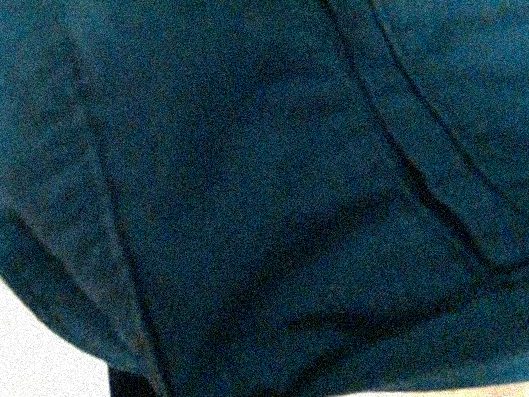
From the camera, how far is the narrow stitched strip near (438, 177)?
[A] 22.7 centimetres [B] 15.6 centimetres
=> A
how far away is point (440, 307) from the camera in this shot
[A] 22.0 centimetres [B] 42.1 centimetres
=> A
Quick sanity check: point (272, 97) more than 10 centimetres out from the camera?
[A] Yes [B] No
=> A
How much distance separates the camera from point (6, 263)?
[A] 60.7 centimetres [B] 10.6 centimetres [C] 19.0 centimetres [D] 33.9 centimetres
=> C
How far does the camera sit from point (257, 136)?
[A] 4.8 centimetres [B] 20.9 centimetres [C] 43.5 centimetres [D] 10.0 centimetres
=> B
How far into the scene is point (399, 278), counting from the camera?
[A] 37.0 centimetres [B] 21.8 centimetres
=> B
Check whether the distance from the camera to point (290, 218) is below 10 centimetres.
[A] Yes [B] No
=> B
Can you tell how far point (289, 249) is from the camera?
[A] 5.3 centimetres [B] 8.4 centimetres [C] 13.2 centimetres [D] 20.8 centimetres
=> D
